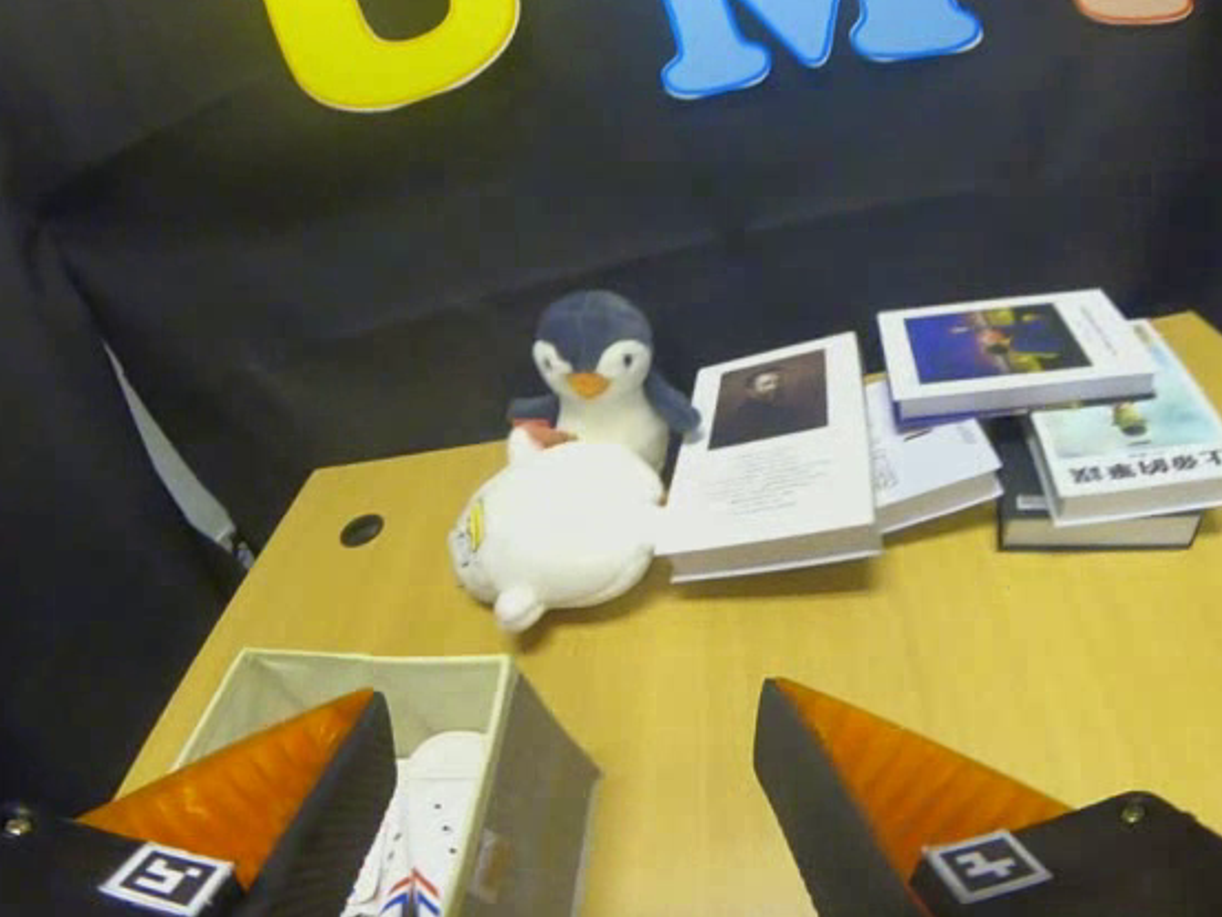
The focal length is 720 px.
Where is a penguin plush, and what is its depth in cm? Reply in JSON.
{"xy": [613, 405], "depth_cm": 62.3}
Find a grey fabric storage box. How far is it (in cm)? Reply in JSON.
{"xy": [427, 686], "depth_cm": 37.9}
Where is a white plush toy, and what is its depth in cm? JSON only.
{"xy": [555, 531], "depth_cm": 54.1}
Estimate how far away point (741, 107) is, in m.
0.68
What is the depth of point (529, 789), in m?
0.32
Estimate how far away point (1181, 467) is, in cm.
38.9
